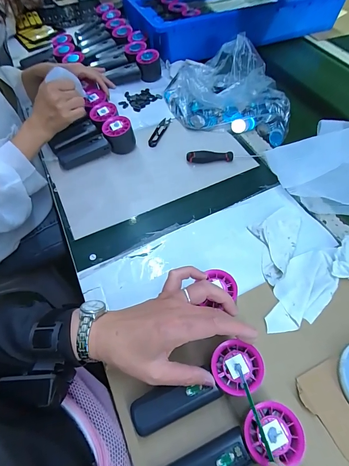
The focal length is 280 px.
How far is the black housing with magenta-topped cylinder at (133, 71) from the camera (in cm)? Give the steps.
Edge pixels: (106, 71), (160, 66)
Actual span parallel to the image plane ≈ 13.9 cm
Apparent span = √((160 − 106)² + (71 − 66)²) = 54 px
Distance from the camera = focal length × actual span / apparent span = 280 × 13.9 / 54 = 72.1 cm
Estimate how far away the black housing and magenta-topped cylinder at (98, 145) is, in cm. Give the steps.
Edge pixels: (57, 155), (134, 134)
Actual span parallel to the image plane ≈ 16.0 cm
Apparent span = √((134 − 57)² + (155 − 134)²) = 80 px
Distance from the camera = focal length × actual span / apparent span = 280 × 16.0 / 80 = 56.0 cm
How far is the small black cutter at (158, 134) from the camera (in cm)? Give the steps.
Edge pixels: (169, 118), (150, 147)
Actual span parallel to the image plane ≈ 7.7 cm
Apparent span = √((169 − 150)² + (147 − 118)²) = 35 px
Distance from the camera = focal length × actual span / apparent span = 280 × 7.7 / 35 = 61.6 cm
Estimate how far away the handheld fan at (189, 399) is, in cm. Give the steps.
Edge pixels: (130, 411), (262, 357)
Actual span parallel to the image plane ≈ 16.1 cm
Apparent span = √((262 − 130)² + (411 − 357)²) = 143 px
Distance from the camera = focal length × actual span / apparent span = 280 × 16.1 / 143 = 31.5 cm
